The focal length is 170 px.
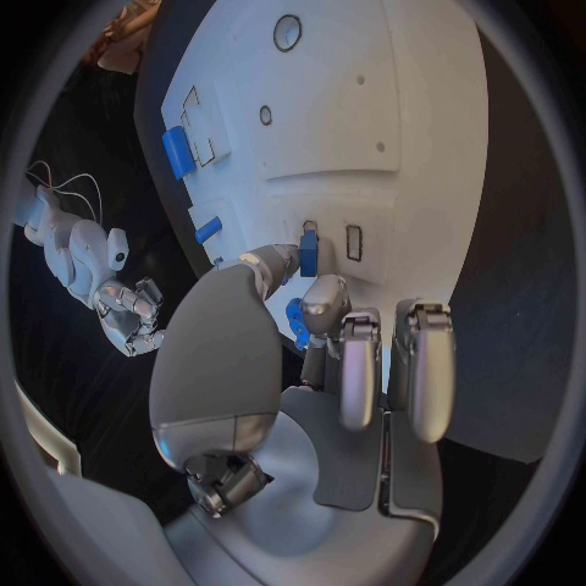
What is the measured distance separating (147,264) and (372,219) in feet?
3.168

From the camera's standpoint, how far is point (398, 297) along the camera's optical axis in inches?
4.71

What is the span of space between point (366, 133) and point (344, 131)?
0.042ft

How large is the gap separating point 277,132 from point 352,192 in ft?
0.205

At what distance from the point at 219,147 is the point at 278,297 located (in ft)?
0.570

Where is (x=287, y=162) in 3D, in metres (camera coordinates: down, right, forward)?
(-0.076, -0.006, 0.108)

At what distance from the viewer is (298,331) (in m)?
0.221

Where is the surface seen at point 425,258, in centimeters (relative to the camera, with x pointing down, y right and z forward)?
(-1.8, 8.6, 8.9)

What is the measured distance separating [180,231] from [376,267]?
47.0 centimetres

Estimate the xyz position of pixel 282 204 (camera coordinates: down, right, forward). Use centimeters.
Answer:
(-6.0, -1.1, 13.4)

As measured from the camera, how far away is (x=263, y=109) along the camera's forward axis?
0.091 metres

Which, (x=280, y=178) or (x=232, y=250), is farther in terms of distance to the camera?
(x=232, y=250)

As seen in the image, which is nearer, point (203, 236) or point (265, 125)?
point (265, 125)

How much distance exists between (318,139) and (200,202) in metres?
0.219

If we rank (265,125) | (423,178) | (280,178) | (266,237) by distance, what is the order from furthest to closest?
(266,237) → (280,178) → (265,125) → (423,178)

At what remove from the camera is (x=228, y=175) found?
0.161m

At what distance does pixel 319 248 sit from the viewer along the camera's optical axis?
126 millimetres

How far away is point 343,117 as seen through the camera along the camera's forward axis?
0.070 meters

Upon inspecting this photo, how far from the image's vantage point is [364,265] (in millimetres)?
118

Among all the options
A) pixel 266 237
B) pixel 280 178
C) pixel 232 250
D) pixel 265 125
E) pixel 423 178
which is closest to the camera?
pixel 423 178

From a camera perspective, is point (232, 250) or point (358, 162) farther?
point (232, 250)

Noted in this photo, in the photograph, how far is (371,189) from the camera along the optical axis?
0.090 metres

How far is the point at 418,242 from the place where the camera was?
0.289 feet
